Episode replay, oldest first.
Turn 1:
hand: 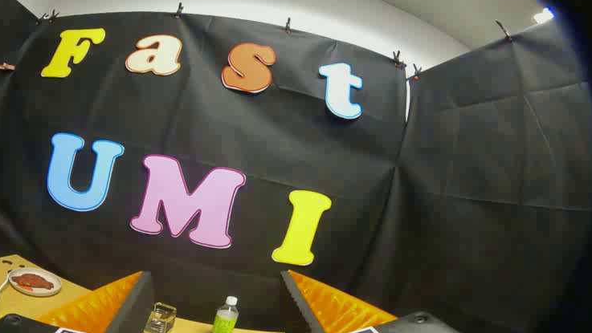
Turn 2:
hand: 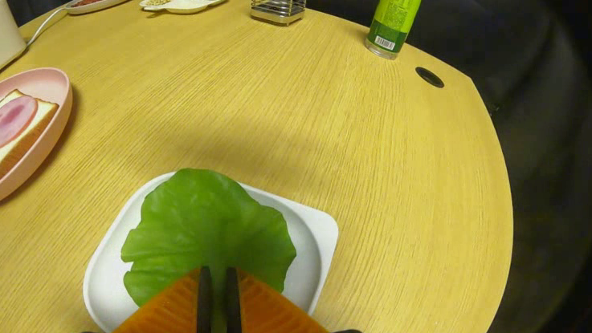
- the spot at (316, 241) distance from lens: 17 centimeters
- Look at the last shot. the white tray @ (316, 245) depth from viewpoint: 17 centimeters
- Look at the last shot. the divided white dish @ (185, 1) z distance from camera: 39 centimeters
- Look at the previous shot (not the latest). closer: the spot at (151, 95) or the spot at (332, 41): The spot at (151, 95)
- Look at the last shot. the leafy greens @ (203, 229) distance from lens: 15 centimeters
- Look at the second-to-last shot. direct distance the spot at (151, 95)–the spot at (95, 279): 81 centimeters
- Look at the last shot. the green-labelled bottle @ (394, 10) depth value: 31 centimeters
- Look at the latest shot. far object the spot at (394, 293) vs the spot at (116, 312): The spot at (394, 293)
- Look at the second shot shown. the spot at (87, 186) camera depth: 16 centimeters
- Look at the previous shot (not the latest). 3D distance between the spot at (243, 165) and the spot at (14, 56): 130 centimeters
